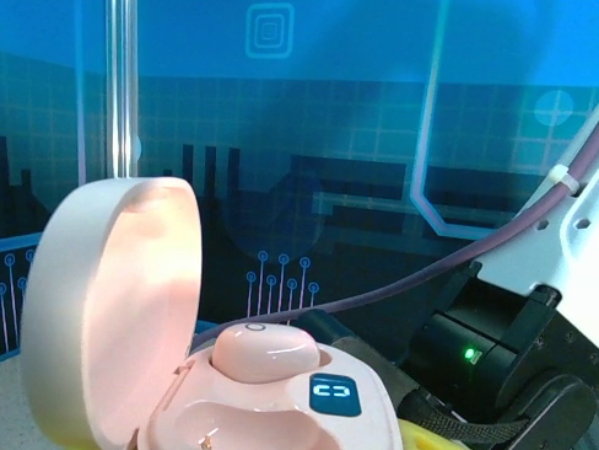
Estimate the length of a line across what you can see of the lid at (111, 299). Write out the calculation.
Actual size ≈ 3.6 cm
Edge pixels: (84, 448), (134, 178)
Size in the image = √((134 − 84)² + (448 − 178)²) = 275 px
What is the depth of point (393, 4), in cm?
64.5
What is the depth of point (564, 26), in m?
0.580
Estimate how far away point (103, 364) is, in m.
0.069
